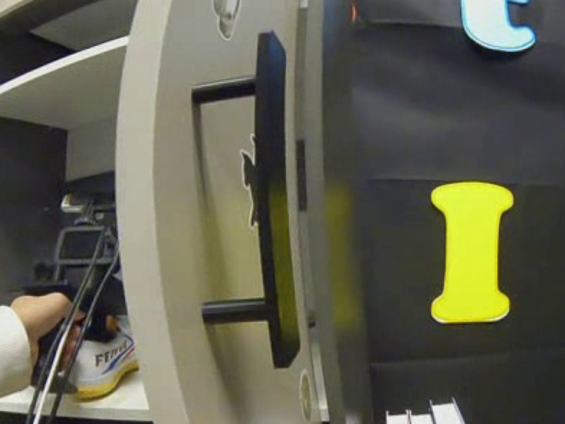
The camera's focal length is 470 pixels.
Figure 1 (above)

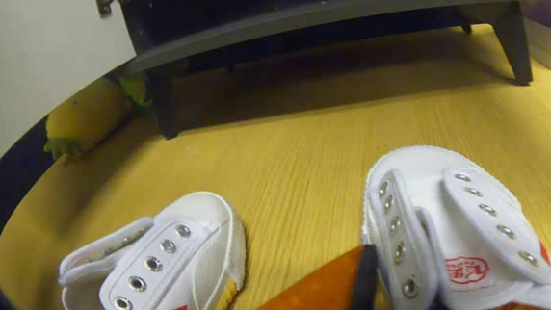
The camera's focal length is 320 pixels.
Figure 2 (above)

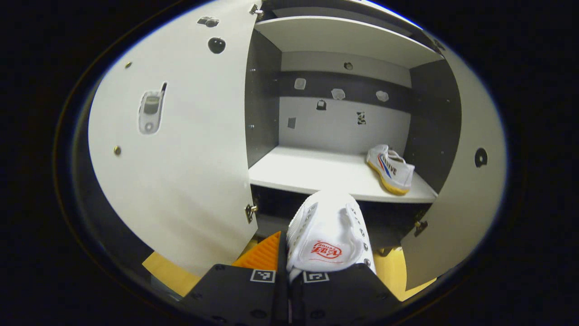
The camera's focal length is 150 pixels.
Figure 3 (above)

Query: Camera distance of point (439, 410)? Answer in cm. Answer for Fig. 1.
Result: 54.9 centimetres
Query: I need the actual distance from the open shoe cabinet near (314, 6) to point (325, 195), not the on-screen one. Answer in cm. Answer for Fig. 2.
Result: 21.8 centimetres
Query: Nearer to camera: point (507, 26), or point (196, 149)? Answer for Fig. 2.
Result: point (507, 26)
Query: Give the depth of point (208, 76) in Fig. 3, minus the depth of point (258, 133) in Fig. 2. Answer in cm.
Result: -22.9 centimetres
